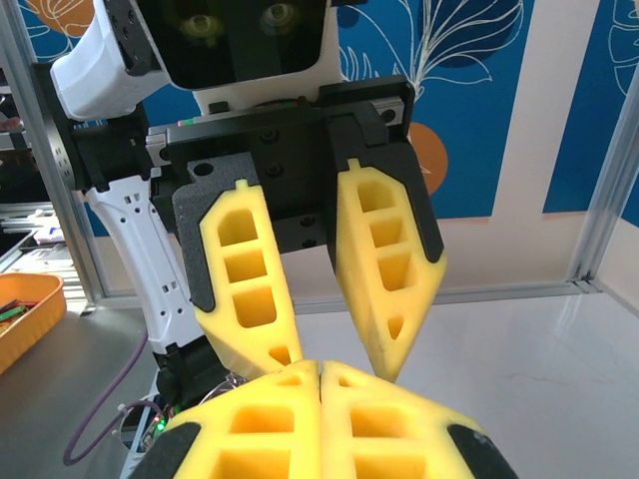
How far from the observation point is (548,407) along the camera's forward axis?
1.761 feet

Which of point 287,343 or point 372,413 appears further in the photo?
point 287,343

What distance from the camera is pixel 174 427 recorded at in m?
0.063

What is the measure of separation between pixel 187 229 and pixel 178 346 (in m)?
0.361

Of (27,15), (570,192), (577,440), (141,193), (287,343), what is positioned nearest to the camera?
(287,343)

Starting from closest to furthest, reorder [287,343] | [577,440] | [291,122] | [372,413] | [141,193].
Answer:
1. [372,413]
2. [287,343]
3. [291,122]
4. [141,193]
5. [577,440]

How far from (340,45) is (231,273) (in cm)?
59.4

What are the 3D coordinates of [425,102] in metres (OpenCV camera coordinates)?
(0.184, -0.233, 0.665)

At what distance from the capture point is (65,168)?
1.283 ft

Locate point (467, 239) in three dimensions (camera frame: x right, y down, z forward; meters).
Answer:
(0.309, -0.001, 0.805)

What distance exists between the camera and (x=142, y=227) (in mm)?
424

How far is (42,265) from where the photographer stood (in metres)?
0.868

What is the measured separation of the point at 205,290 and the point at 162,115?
623 millimetres

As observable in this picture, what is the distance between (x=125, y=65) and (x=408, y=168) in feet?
0.741

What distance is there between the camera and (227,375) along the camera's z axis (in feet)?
1.524

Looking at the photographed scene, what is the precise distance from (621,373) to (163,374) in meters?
0.651

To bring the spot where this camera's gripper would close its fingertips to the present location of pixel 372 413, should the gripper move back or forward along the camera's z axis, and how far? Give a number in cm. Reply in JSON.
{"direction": "back", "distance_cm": 2.2}

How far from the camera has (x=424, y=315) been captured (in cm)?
11.2

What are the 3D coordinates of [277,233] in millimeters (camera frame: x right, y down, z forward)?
(-17, -3, 163)

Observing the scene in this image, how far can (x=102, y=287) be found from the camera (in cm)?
76.3

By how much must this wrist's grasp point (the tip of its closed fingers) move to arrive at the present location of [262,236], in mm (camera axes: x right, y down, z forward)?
(-17, -35, 19)

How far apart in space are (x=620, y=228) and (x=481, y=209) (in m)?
0.280

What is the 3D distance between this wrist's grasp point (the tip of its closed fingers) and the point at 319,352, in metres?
0.562

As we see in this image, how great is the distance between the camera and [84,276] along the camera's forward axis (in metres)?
0.742

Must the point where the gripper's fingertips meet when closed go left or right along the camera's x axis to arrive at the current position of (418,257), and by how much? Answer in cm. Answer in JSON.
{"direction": "right", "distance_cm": 2.8}

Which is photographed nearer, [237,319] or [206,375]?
[237,319]
